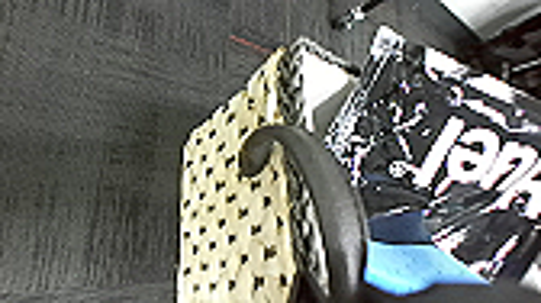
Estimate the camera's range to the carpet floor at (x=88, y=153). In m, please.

0.502m

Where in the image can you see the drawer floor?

I can't tell, because I don't see any drawer floor.

